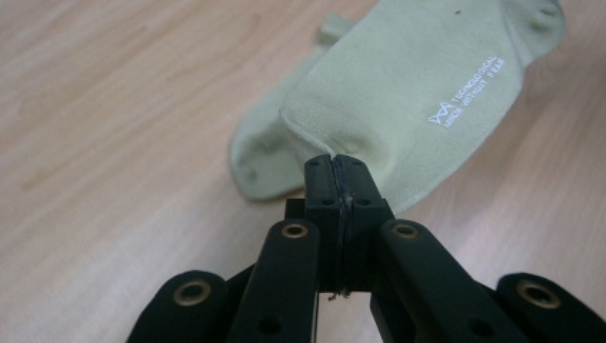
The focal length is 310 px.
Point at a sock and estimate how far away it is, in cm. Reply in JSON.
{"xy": [400, 102], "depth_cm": 13.2}
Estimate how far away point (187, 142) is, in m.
0.215
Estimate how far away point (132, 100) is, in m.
0.228
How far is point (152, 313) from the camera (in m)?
0.054
